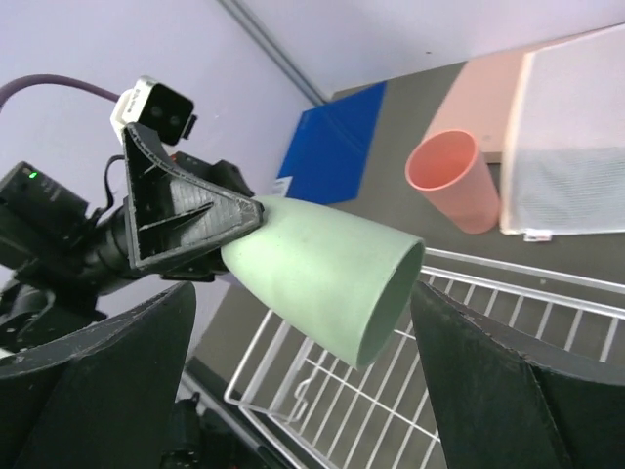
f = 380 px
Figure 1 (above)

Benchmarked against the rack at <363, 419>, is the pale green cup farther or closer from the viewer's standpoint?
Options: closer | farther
closer

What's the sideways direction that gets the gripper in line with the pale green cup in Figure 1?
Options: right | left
right

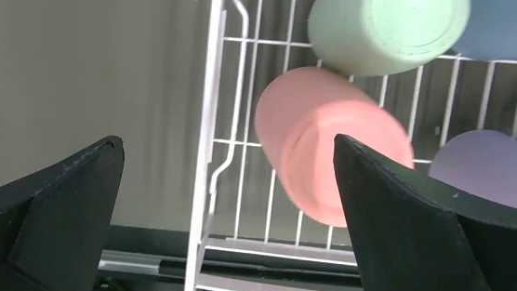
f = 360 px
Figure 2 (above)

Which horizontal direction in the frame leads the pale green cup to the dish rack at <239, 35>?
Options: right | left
left

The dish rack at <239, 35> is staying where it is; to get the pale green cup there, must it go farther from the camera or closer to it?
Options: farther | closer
farther

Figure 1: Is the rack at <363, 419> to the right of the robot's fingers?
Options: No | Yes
Yes

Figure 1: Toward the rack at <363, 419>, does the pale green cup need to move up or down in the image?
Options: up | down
down

